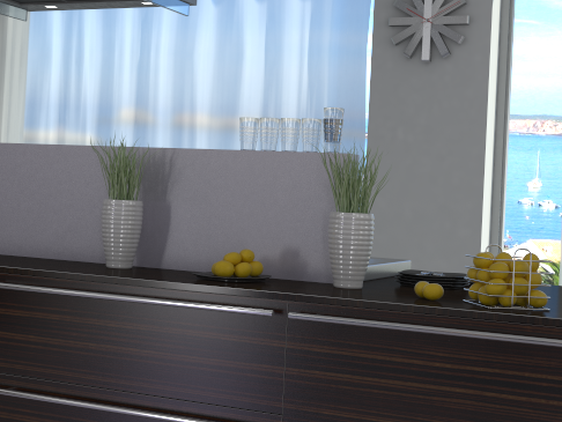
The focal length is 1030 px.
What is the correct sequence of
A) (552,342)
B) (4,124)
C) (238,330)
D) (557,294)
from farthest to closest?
(4,124) > (557,294) > (238,330) > (552,342)

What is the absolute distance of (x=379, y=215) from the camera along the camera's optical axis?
645cm

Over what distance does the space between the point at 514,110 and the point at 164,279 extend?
12.1ft

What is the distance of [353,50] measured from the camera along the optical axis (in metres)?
6.59

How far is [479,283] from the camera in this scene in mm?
3042

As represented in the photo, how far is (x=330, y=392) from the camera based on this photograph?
3012mm

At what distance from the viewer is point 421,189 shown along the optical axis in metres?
6.35

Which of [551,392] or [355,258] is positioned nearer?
[551,392]

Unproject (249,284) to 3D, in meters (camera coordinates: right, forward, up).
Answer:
(-0.10, 3.28, -0.24)

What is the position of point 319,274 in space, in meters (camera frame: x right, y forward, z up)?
(0.13, 3.53, -0.22)

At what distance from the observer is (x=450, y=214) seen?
6.28 metres

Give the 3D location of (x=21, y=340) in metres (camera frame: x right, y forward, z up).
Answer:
(-0.88, 3.45, -0.44)

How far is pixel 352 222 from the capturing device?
3.31 m

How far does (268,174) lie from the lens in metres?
3.61

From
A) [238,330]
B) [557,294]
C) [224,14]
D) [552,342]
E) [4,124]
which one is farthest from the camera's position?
[4,124]

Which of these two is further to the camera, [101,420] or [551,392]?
[101,420]

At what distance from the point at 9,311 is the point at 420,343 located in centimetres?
143

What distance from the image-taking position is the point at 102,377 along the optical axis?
3321mm

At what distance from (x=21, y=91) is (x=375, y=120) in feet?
9.20

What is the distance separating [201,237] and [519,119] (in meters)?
3.28

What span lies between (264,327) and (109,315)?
55 cm

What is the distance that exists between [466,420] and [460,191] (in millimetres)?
3518
